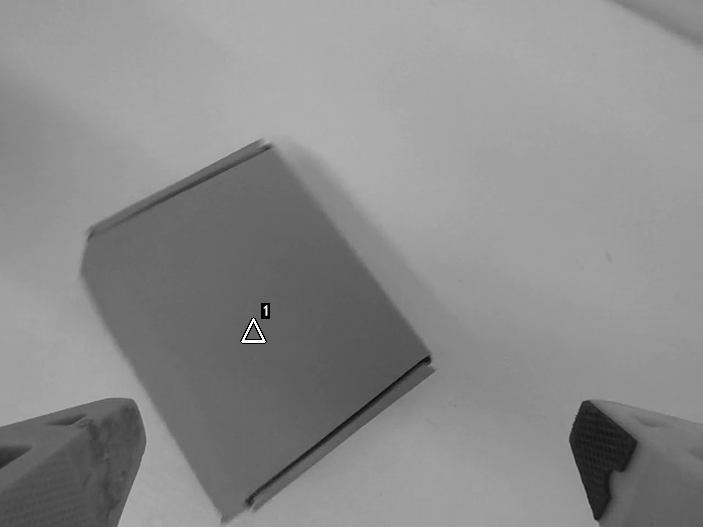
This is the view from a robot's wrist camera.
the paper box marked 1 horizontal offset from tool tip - Left by 4.8 centimeters
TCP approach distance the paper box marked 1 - 9.6 centimeters
